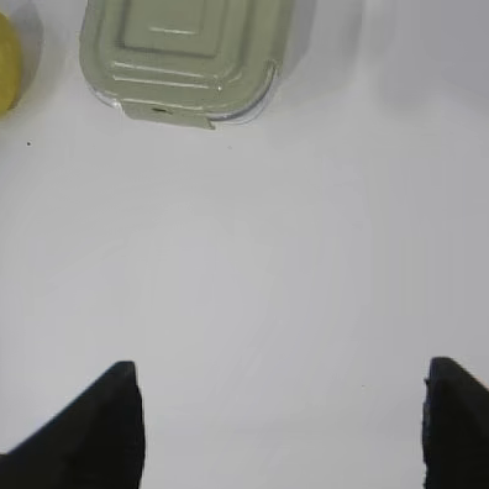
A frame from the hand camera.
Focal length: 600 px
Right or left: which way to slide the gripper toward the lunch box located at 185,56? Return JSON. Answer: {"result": "left"}
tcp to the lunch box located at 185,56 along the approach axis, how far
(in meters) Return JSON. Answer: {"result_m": 0.22}
